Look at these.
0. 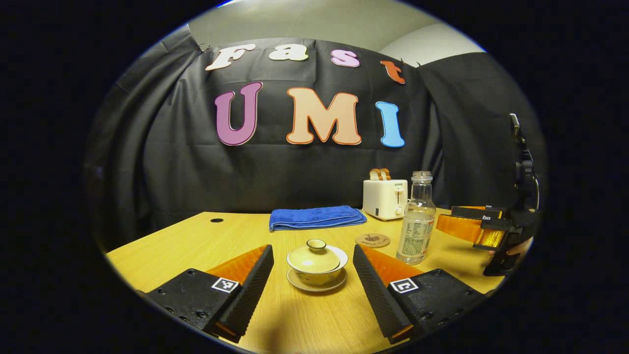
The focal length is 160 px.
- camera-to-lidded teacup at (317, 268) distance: 6.2 inches
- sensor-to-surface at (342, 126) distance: 26.3 inches
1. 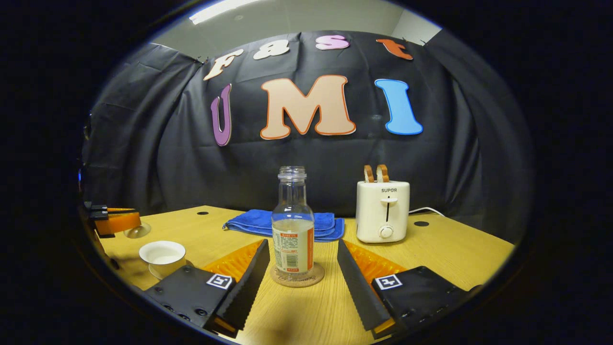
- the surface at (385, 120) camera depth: 18.8 inches
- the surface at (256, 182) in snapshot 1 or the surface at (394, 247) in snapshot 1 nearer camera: the surface at (394, 247) in snapshot 1
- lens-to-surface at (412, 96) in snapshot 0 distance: 27.4 inches
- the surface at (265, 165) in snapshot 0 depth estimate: 25.7 inches
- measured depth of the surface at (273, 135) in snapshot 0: 25.4 inches
